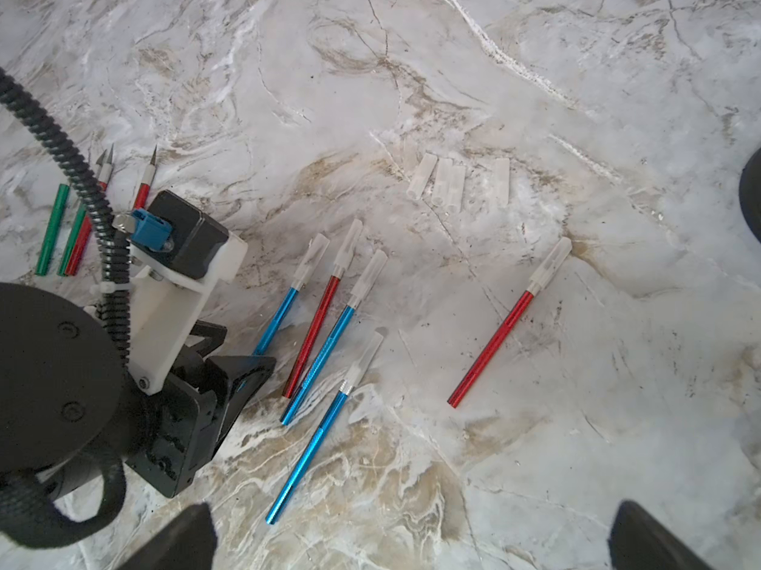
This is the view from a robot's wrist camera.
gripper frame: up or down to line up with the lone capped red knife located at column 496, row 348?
down

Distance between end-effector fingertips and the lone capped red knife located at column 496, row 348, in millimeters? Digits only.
203

